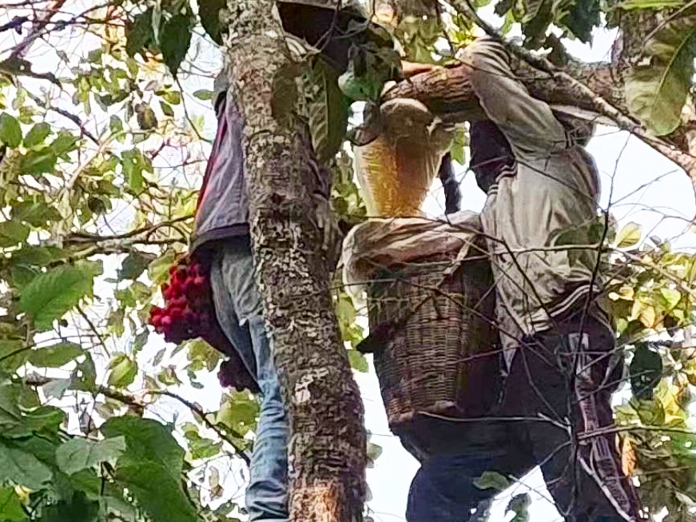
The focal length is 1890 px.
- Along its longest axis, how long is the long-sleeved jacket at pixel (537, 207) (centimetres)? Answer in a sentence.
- The span of the long-sleeved jacket at pixel (537, 207) along its longest direction is 72.8 centimetres.
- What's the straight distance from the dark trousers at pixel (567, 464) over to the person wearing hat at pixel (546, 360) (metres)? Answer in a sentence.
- The Euclidean distance from the dark trousers at pixel (567, 464) to the person wearing hat at pixel (546, 360) measures 0.264 metres.
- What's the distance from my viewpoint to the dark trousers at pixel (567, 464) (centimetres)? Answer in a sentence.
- The depth of the dark trousers at pixel (567, 464) is 459.7 centimetres.
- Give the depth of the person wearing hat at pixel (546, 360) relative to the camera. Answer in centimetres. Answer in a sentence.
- The person wearing hat at pixel (546, 360) lies at roughly 466.3 centimetres from the camera.
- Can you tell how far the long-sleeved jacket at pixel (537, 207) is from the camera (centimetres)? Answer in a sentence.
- The depth of the long-sleeved jacket at pixel (537, 207) is 503.5 centimetres.
